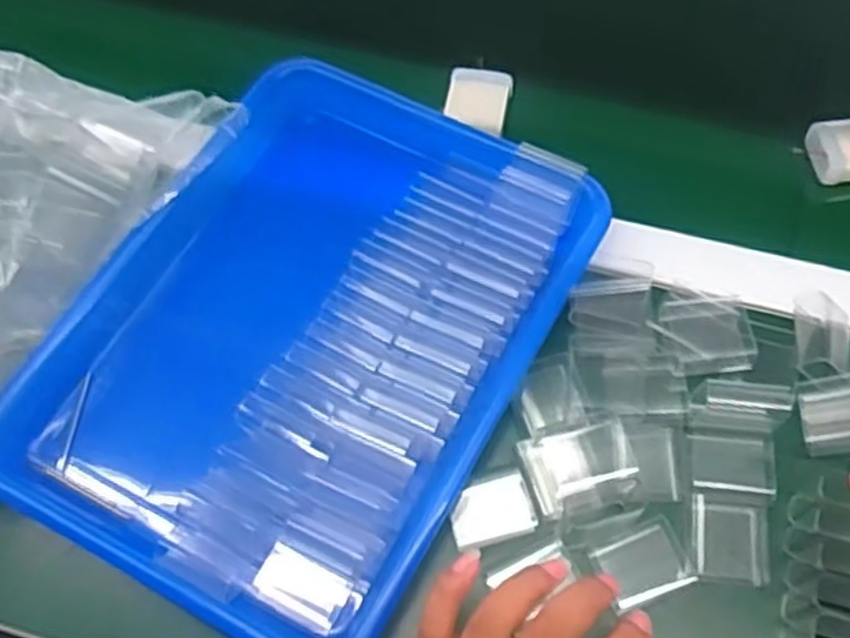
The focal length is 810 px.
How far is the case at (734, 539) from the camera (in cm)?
43.2
